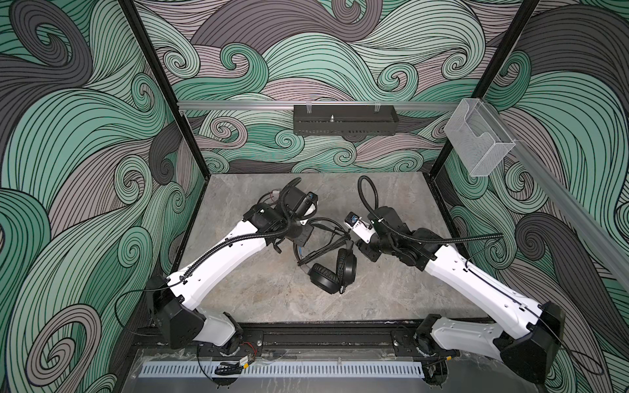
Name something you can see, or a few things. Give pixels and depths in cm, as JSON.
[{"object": "black base mounting rail", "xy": [322, 345], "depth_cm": 76.1}, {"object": "white slotted cable duct", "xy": [147, 369], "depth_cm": 70.6}]
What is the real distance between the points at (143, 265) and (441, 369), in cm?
99.8
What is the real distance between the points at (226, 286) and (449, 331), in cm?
70.8
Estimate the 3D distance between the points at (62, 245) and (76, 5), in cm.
58.0
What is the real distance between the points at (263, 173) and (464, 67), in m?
0.977
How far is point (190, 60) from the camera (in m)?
0.865
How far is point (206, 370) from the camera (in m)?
0.705
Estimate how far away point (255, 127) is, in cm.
107.7
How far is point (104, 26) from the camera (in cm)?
66.7
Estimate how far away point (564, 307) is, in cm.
63.9
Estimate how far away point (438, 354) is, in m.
0.724
